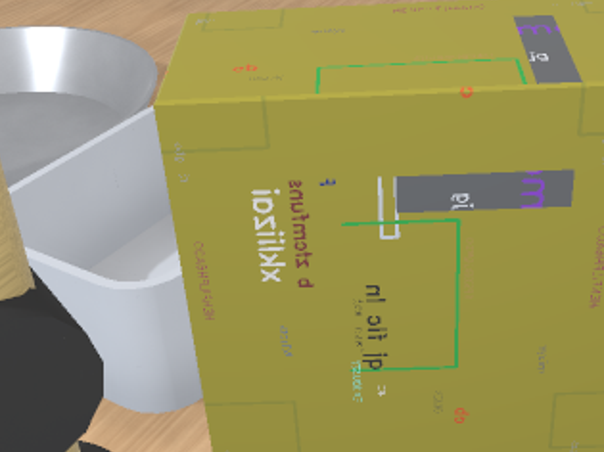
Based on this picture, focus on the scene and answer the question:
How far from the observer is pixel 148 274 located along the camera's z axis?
557 mm

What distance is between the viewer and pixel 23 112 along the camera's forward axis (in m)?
0.745

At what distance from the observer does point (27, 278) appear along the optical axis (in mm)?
320

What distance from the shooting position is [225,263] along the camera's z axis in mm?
242

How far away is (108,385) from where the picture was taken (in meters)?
0.469

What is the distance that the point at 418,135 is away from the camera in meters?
0.222

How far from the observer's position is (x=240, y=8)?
90.8 cm

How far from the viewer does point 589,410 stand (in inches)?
10.32
